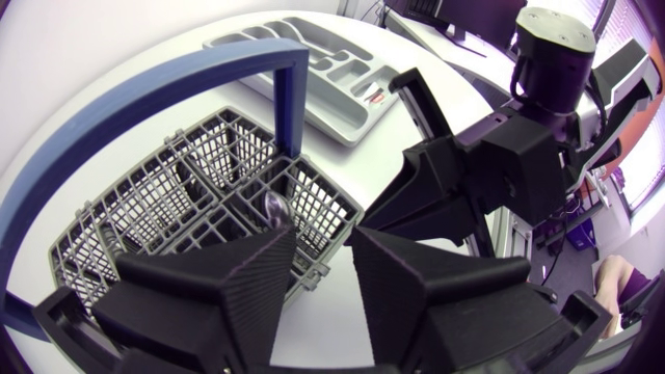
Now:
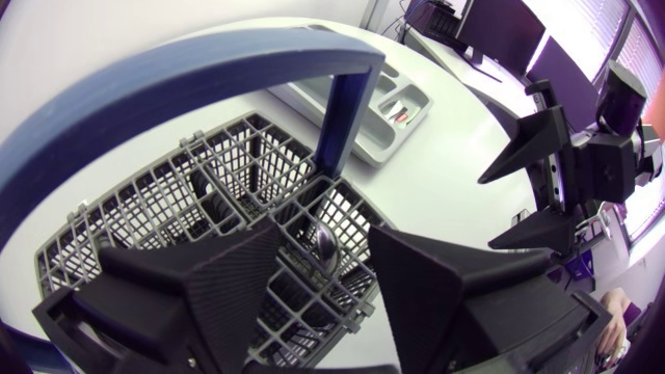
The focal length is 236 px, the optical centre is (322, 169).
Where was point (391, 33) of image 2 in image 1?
[371, 17]
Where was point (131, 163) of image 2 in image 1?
[124, 165]
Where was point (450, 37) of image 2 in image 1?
[430, 17]
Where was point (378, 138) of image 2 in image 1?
[352, 119]
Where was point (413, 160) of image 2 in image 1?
[388, 138]
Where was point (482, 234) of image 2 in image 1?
hidden
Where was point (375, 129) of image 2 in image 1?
[348, 111]
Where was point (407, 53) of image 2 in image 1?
[385, 36]
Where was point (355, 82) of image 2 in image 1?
[282, 69]
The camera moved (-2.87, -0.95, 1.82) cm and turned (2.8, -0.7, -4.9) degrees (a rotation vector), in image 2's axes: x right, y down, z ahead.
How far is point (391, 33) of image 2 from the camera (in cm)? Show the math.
Same point in image 1: (371, 17)
Lens distortion: too large to triangulate
Depth by eye ≈ 124.7 cm
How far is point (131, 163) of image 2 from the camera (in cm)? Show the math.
Same point in image 1: (124, 165)
Lens distortion: too large to triangulate
Depth by eye ≈ 23.7 cm
